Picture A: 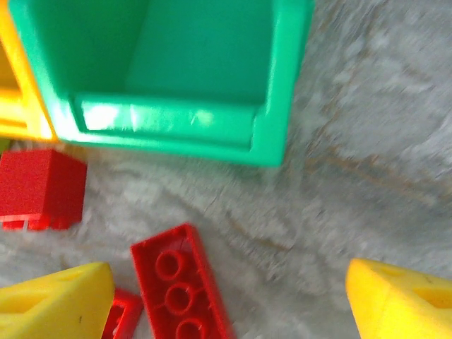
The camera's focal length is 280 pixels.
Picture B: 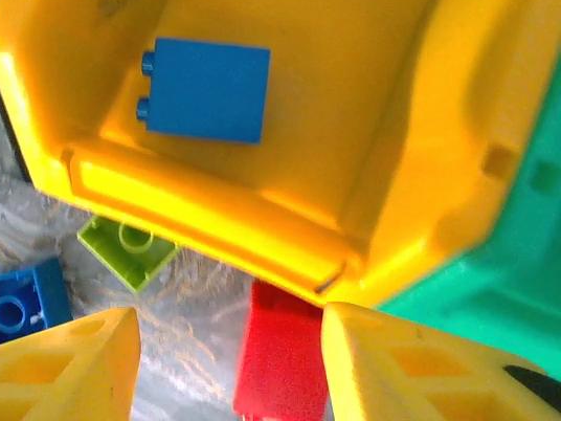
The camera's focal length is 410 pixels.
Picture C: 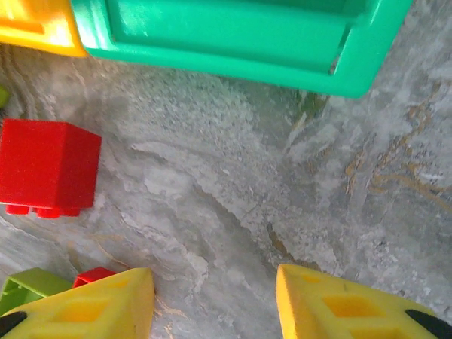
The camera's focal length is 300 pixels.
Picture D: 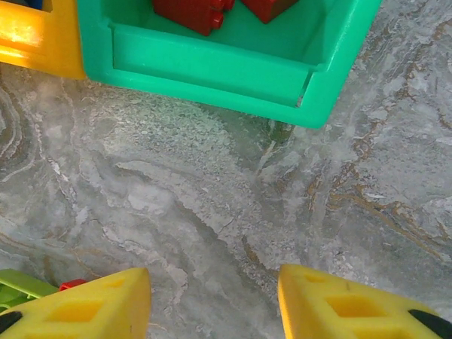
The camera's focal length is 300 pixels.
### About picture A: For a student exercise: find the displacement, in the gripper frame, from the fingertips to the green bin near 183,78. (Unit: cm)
Left 2.9 centimeters / up 4.9 centimeters / forward 12.3 centimeters.

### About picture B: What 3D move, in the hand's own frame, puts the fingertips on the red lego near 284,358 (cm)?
Right 1.9 centimeters / down 4.7 centimeters / forward 3.0 centimeters.

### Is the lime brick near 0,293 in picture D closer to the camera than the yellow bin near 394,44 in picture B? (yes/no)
Yes.

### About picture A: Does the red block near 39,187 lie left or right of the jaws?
Left.

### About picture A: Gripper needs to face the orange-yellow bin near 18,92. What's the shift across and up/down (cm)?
Left 11.5 centimeters / up 4.7 centimeters.

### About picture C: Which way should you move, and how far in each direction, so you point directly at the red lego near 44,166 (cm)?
Left 7.4 centimeters / up 1.9 centimeters.

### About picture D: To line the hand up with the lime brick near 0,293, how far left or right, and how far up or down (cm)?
Left 9.9 centimeters / down 3.7 centimeters.

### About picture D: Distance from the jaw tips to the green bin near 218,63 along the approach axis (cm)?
7.1 centimeters.

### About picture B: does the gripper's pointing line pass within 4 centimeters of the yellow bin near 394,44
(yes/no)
No.

